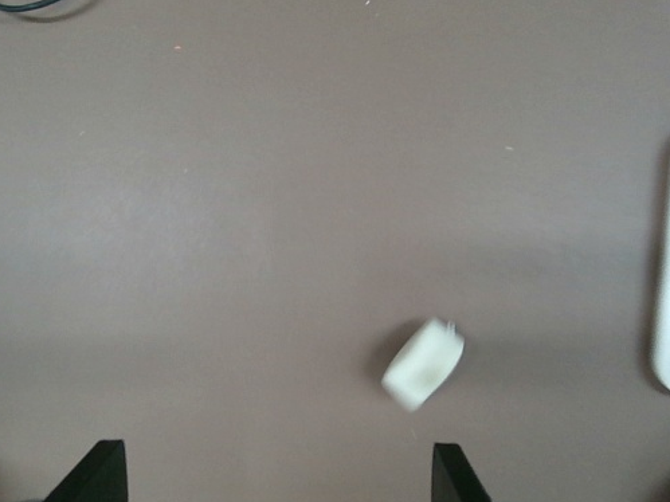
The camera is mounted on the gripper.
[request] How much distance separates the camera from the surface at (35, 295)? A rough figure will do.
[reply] Approx. 0.42m.
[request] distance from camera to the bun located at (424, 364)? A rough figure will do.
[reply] Approx. 0.42m.
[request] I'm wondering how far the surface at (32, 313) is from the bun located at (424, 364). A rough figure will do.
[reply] Approx. 0.33m.
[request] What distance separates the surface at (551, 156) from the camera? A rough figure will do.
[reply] Approx. 0.43m.
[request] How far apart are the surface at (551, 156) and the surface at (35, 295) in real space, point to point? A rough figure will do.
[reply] Approx. 0.44m.
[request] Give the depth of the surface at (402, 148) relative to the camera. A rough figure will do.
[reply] Approx. 0.42m.
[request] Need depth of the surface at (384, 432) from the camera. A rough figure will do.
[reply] Approx. 0.43m.
